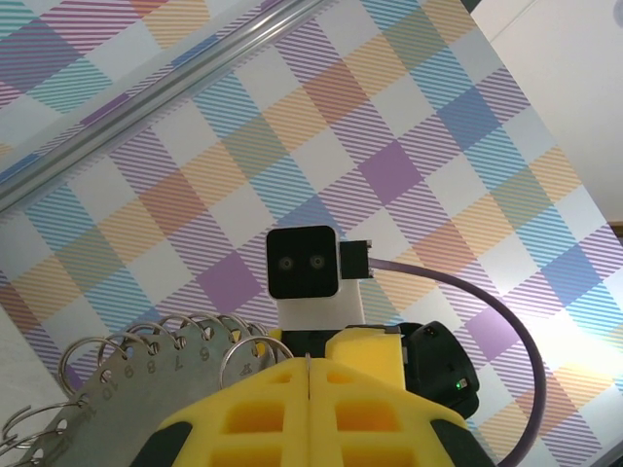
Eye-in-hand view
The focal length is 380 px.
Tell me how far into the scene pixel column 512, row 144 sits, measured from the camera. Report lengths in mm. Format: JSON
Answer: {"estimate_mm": 701}
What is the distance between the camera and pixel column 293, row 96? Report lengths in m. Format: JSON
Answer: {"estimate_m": 0.685}
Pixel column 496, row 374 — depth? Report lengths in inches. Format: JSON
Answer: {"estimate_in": 27.9}
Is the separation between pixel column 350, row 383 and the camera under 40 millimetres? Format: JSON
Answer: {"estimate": false}
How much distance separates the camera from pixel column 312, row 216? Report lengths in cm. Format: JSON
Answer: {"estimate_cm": 68.9}
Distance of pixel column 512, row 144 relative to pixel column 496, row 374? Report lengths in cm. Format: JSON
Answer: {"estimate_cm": 42.8}
